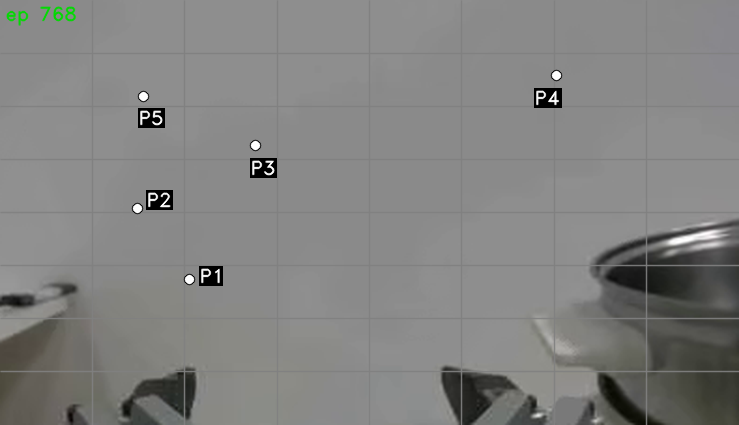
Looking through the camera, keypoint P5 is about 26 in away.
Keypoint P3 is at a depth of 26 in.
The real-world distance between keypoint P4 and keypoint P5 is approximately 17 in.
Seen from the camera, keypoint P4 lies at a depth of 26 in.
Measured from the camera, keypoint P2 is 26 in away.
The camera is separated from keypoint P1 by 27 in.
